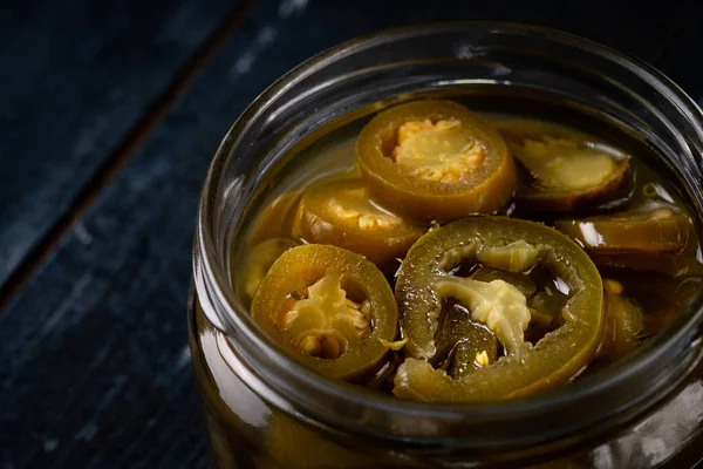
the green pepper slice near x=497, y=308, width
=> From the image, the width of the green pepper slice near x=497, y=308 is estimated at 1.0 in.
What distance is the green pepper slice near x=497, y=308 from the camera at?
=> The range from the camera to the green pepper slice near x=497, y=308 is 8.8 in.
